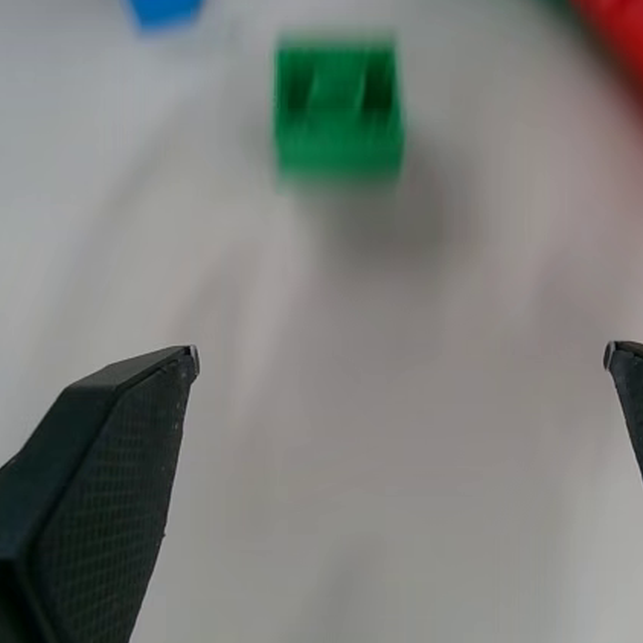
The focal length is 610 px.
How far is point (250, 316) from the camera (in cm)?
14.9
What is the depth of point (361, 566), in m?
0.12
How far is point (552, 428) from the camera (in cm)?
12.9
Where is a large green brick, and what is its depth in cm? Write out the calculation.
Pixel: (335, 95)
Edges: (339, 41), (339, 175)
Apparent span = 175 − 41 = 134 px
Physical span ≈ 3.4 cm
Depth = focal length × physical span ÷ apparent span = 610 × 3.4 ÷ 134 = 15.5 cm
